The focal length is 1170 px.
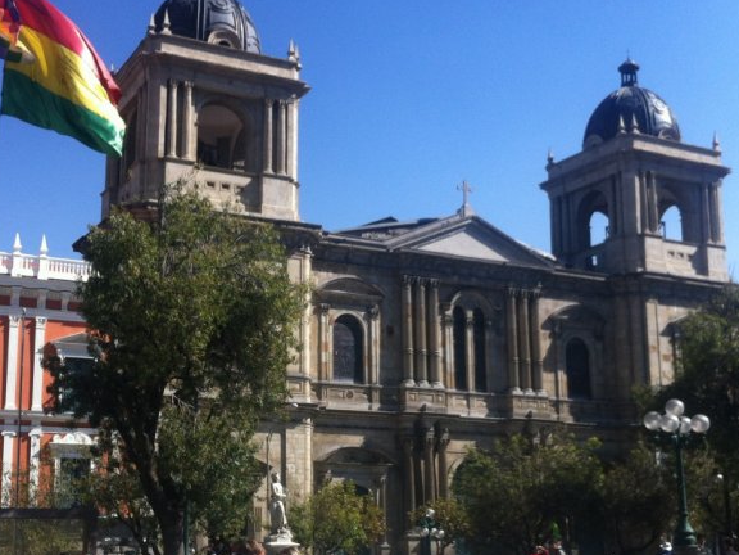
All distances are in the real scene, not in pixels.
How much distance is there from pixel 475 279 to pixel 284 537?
70.2 feet

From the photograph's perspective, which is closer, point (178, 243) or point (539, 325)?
point (178, 243)

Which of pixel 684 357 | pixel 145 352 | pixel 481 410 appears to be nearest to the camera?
pixel 145 352

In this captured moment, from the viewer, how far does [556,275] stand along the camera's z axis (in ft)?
157

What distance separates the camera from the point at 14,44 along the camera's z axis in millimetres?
21706

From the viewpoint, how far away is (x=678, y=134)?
52.4 meters

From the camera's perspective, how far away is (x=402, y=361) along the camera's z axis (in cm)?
4394

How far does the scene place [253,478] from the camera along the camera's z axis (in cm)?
2870

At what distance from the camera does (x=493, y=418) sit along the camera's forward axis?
44859 mm

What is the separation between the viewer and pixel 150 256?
25602 mm

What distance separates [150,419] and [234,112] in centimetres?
1912

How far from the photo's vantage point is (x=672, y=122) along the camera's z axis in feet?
172

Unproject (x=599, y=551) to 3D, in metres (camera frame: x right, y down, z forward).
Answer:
(8.62, 10.26, 43.97)

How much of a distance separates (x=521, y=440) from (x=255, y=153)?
552 inches

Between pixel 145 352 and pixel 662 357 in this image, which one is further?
pixel 662 357

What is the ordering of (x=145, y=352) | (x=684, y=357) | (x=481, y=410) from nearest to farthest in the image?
(x=145, y=352)
(x=684, y=357)
(x=481, y=410)

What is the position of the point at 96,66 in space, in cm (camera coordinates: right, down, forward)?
(-517, -400, 2221)

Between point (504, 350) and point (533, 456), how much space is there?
23.3ft

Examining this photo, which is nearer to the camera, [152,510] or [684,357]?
[152,510]

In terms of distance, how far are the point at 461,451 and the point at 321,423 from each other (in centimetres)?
573

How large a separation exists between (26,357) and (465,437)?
16.5 m

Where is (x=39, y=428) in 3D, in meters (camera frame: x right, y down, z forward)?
(-10.59, 4.83, 37.06)

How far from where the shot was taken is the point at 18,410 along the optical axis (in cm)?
3634
